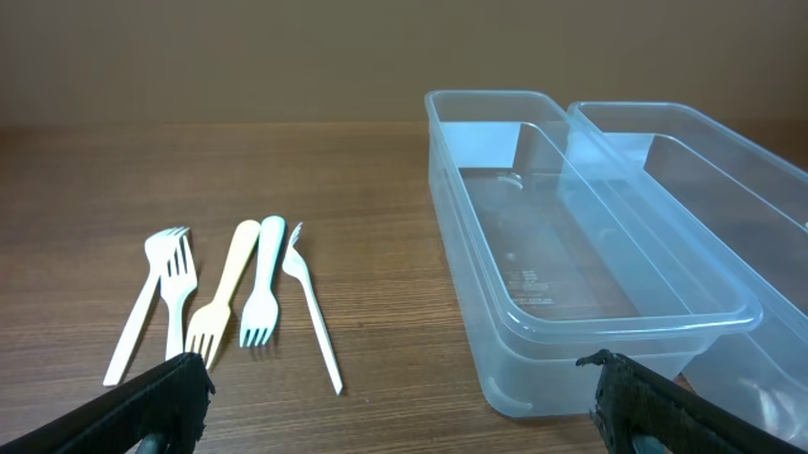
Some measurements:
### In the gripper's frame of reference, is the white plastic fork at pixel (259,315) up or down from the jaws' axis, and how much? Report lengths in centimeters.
Down: 11.7cm

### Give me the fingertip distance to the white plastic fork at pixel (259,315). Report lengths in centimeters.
23.1cm

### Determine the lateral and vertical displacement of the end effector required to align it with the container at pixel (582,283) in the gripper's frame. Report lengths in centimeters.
Right: 15.1cm, down: 12.3cm

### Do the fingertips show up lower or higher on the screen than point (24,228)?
Lower

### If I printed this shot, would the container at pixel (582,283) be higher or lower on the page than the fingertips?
Higher

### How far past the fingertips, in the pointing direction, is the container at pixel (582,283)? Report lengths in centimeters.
22.1cm

